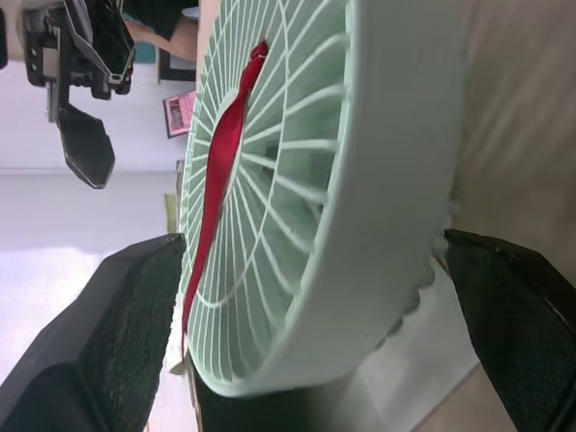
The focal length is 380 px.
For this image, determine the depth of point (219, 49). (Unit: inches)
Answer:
6.2 in
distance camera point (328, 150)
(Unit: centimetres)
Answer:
6.9 cm
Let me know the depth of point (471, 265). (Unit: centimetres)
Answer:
8.5 cm
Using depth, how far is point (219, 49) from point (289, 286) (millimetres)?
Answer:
125 mm
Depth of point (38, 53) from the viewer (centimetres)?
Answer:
23.4 cm
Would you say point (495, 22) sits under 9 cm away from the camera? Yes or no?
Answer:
No
